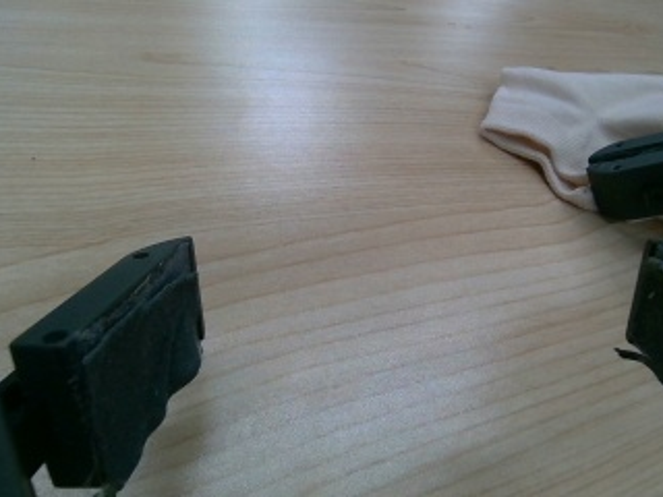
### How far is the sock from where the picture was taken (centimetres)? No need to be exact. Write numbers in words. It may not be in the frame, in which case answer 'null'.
nineteen centimetres

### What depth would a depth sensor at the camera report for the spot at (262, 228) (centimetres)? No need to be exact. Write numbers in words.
fourteen centimetres

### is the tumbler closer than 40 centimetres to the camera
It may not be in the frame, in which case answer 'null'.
null

